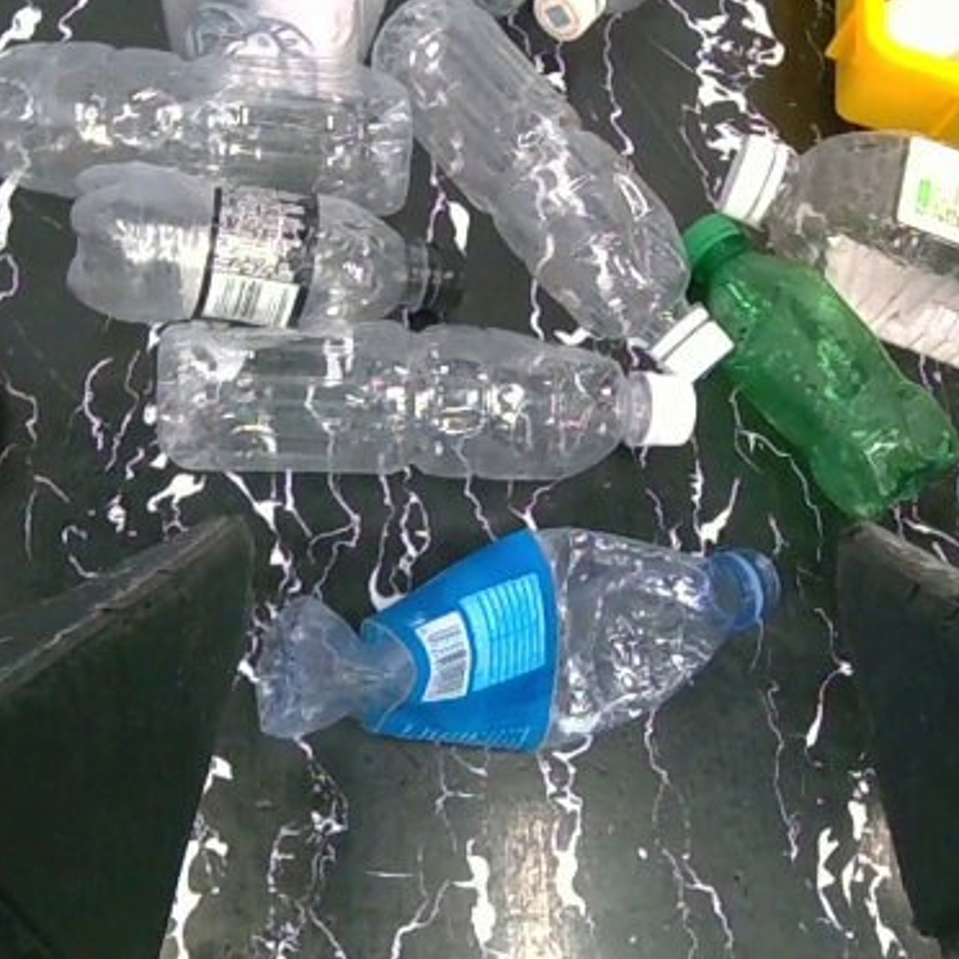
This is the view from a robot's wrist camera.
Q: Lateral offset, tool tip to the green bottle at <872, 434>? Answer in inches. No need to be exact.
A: Taken left-right from the claw, the green bottle at <872, 434> is located 5 inches right.
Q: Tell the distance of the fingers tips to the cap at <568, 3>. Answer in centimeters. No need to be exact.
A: The gap from the gripper tips to the cap at <568, 3> is around 41 centimeters.
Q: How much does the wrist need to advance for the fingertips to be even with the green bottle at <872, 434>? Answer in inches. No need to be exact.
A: In the gripper's forward direction, the gap from the tips to the green bottle at <872, 434> measures 7 inches.
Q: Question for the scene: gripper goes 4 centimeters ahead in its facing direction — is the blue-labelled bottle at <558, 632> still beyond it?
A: yes
